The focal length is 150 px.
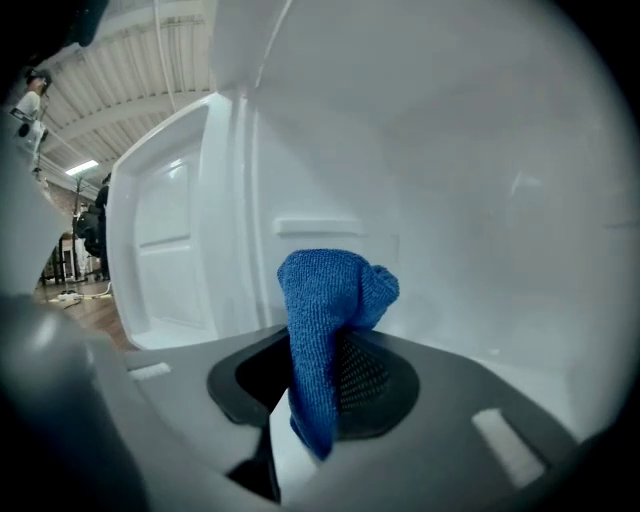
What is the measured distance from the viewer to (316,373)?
0.252 feet

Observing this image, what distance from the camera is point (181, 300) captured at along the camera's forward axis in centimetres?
16.1

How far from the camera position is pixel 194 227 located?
0.491 feet

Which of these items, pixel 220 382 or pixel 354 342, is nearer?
pixel 220 382

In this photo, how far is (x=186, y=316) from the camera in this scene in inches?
6.42

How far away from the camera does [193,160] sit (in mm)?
144

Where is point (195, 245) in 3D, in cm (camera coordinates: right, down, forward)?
(-14.6, -0.9, 15.2)

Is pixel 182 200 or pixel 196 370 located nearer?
pixel 196 370

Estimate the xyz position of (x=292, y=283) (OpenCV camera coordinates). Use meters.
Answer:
(-0.016, 0.019, 0.092)

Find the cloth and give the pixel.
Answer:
[325,311]

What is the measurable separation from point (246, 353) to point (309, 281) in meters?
0.051

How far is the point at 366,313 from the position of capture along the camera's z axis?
93 millimetres

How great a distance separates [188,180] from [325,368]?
243 millimetres

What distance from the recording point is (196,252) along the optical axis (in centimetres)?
15.2

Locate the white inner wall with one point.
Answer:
(480,201)

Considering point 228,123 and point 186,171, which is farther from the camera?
point 186,171

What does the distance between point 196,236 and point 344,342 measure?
187 millimetres

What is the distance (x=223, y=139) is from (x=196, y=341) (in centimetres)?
25.3

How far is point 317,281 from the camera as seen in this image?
9.0cm
